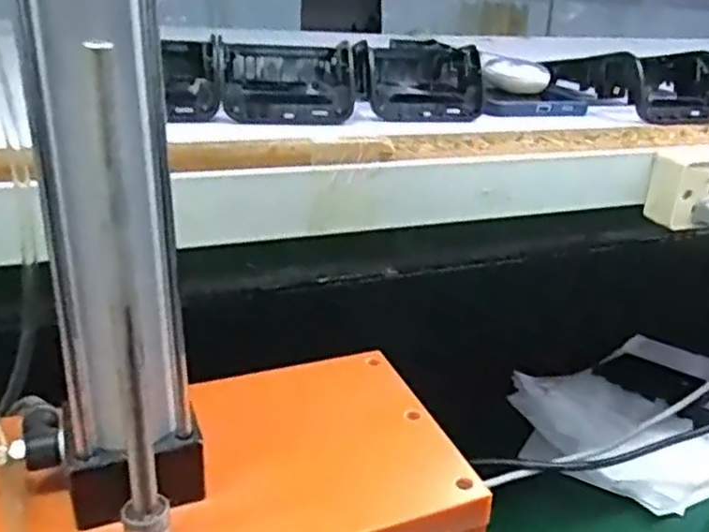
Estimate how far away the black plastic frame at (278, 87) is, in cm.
45.1
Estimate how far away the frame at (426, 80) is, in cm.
49.9
